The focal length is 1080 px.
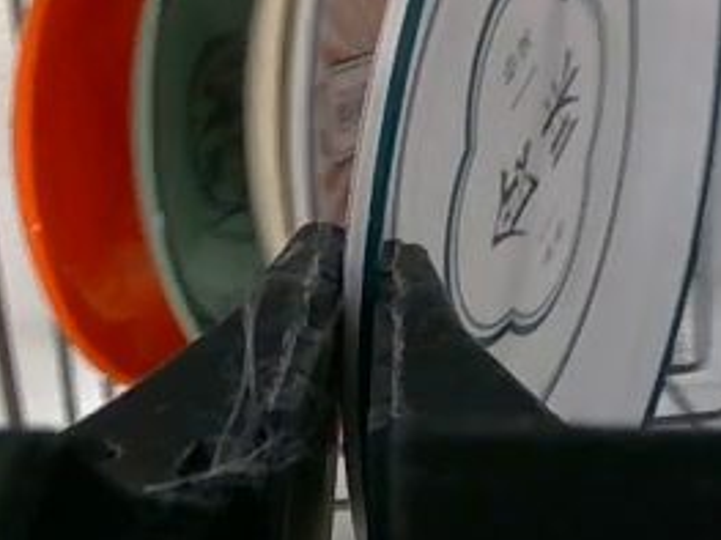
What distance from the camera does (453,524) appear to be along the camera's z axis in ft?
0.11

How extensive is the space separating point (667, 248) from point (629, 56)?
0.183 feet

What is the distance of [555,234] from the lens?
0.21 metres

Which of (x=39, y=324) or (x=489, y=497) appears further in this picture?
(x=39, y=324)

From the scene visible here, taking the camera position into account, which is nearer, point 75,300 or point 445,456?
point 445,456

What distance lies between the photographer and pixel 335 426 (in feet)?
0.36

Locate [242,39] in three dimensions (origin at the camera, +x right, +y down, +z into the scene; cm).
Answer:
(-3.1, -6.1, 28.0)

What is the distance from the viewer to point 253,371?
96 mm

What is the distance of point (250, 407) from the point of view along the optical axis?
0.09 metres

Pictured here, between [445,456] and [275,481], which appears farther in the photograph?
[275,481]

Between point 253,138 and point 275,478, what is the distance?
19.3 cm

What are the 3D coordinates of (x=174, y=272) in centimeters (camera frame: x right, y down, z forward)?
(-4.5, 0.0, 26.5)

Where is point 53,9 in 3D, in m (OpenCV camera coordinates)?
(-0.075, -0.064, 0.261)

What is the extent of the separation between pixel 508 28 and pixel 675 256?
0.339ft

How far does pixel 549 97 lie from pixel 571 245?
1.36 inches

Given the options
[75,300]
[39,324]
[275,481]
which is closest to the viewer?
[275,481]

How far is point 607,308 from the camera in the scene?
0.24 metres

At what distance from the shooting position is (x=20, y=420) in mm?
432

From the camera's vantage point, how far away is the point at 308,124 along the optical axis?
9.53 inches

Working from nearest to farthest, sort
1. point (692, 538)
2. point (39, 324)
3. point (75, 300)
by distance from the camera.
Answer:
point (692, 538) < point (75, 300) < point (39, 324)

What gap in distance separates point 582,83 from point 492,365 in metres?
0.13

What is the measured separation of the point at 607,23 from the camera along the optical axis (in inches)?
8.40

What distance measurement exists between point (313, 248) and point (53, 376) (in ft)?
1.03
